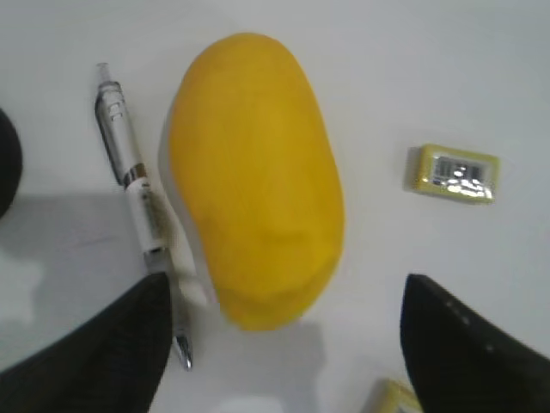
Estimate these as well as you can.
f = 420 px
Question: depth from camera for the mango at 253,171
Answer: 15.3 cm

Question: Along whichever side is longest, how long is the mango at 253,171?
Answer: 11.7 cm

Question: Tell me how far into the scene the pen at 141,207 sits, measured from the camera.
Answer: 19.2 cm

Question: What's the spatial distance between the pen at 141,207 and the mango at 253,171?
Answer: 6.7 cm

